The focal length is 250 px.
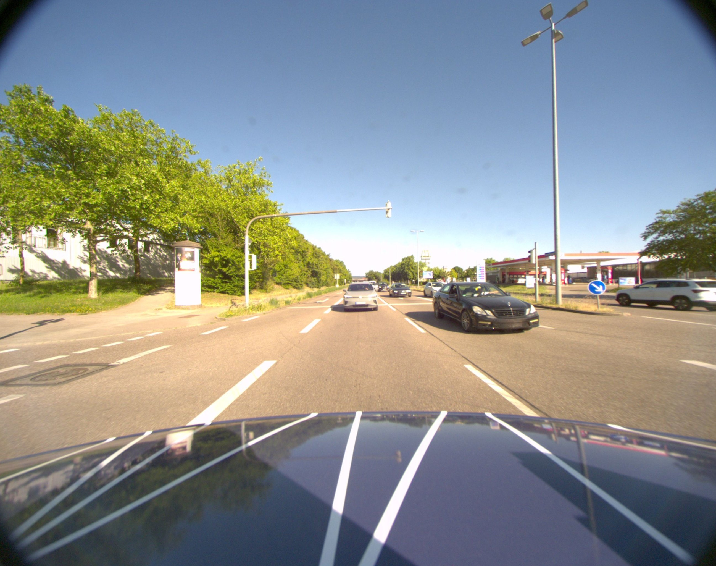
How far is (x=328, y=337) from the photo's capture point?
25.7 ft

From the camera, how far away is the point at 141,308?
52.1 ft

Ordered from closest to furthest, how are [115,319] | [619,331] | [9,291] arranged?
[619,331] → [115,319] → [9,291]

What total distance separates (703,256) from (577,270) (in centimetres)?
6789

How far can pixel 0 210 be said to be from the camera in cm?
1215

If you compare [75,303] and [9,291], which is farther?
[9,291]

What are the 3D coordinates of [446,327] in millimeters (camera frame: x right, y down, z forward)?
(3110, 1471, 8943)

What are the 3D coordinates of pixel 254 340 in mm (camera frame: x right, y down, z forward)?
(-3278, 1700, 7869)

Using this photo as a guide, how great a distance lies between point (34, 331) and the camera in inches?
376

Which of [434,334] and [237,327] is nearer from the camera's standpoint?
[434,334]

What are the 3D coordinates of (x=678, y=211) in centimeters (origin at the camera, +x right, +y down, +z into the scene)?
(2494, -578, 1966)

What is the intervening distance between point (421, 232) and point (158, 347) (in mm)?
41273

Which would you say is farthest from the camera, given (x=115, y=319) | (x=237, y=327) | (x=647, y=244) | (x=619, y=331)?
(x=647, y=244)

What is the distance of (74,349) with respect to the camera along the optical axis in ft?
23.7

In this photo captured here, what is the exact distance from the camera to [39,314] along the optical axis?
43.3 ft

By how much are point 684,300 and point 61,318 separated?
30859 millimetres

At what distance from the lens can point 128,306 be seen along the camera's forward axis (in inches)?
649

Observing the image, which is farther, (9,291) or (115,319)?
(9,291)

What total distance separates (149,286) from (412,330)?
2874cm

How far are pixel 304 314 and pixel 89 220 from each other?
49.6ft

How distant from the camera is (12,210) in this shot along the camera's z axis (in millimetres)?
13592

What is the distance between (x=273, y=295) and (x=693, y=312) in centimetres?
3122

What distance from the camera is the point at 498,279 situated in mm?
74657
